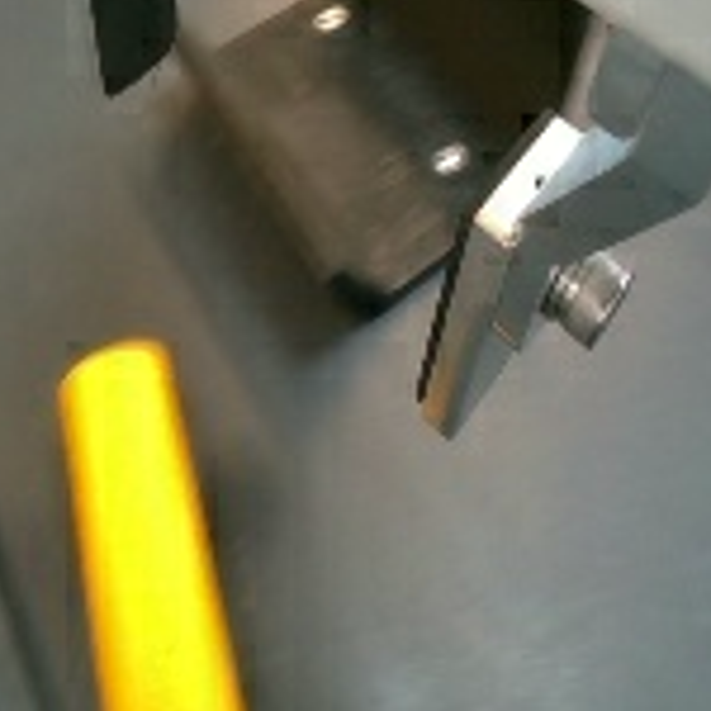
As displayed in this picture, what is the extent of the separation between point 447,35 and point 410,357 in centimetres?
10.3

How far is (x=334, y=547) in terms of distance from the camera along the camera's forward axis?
0.753ft

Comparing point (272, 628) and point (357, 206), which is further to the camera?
point (357, 206)

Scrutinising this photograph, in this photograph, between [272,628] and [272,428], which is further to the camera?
[272,428]

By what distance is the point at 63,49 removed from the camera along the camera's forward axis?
0.314 meters

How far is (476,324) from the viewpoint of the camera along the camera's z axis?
4.75 inches

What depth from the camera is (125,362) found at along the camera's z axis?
0.223m

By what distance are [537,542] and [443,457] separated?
0.034 metres

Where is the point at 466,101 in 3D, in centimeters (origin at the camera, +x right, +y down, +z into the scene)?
(4.3, -7.6, 30.3)

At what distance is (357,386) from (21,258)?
0.431 feet

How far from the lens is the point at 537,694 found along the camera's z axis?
217mm

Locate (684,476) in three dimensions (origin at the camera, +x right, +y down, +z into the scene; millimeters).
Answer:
(103, 29, 251)

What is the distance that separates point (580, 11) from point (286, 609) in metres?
0.169

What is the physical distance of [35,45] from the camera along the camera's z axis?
0.313 metres

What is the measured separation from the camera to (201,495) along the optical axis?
9.14 inches

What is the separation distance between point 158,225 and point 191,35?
0.181 ft

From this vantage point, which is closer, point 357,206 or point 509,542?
point 509,542

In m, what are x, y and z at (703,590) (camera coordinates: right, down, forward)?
(0.102, 0.052, 0.236)

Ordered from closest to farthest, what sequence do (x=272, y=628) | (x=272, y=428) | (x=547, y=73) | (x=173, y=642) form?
(x=173, y=642)
(x=272, y=628)
(x=272, y=428)
(x=547, y=73)

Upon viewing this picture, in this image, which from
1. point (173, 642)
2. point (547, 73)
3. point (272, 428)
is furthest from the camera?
point (547, 73)

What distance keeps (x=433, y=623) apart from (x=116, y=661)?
3.61 inches

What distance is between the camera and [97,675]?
205mm

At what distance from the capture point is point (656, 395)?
0.264 meters
